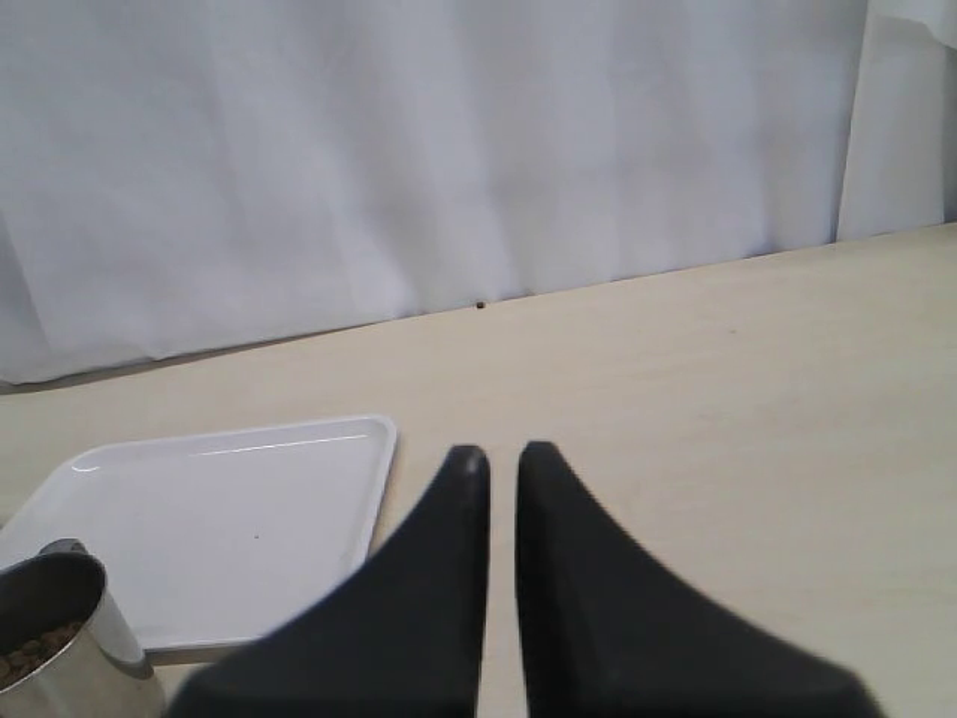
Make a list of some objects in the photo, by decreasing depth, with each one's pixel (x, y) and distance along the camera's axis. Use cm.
white curtain: [177, 175]; 61.7 cm
white tray: [211, 540]; 45.8 cm
silver metal cup: [102, 672]; 31.4 cm

